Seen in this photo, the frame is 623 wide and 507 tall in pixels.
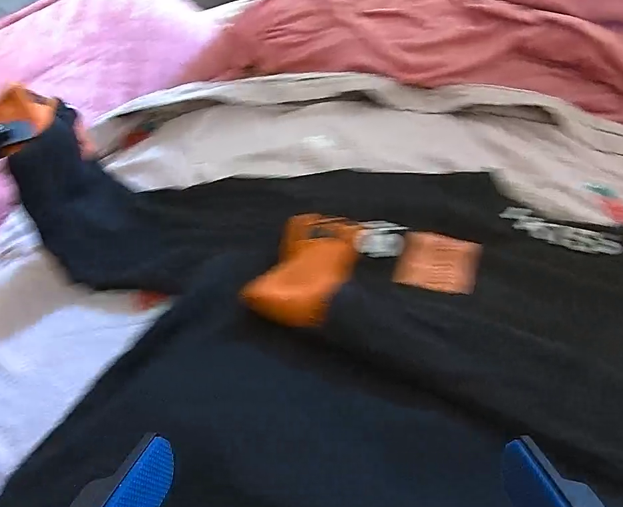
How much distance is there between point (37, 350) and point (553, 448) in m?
0.358

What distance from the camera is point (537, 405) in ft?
0.590

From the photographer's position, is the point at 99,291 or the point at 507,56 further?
the point at 507,56

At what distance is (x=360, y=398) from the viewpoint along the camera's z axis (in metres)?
0.199

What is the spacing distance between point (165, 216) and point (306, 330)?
0.657 ft

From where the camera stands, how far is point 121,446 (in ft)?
0.603

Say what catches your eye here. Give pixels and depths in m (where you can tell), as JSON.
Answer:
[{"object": "red blanket", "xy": [575, 7]}, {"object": "pink quilt", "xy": [87, 47], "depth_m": 0.554}]

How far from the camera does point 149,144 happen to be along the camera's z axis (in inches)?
19.04

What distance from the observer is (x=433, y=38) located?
0.464 m

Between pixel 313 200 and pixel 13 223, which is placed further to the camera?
pixel 13 223

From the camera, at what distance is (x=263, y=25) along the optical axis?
62.4 cm

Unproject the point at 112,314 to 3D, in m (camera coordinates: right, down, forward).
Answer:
(-0.154, 0.041, 0.288)

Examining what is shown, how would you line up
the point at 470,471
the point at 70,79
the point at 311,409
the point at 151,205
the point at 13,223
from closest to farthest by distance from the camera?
the point at 470,471 < the point at 311,409 < the point at 151,205 < the point at 13,223 < the point at 70,79

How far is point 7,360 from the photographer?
0.259 m

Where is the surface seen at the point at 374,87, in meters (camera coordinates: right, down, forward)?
(0.074, -0.208, 0.477)

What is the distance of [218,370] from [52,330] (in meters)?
0.174

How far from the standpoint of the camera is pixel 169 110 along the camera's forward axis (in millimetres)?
509

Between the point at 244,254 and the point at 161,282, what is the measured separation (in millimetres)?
68
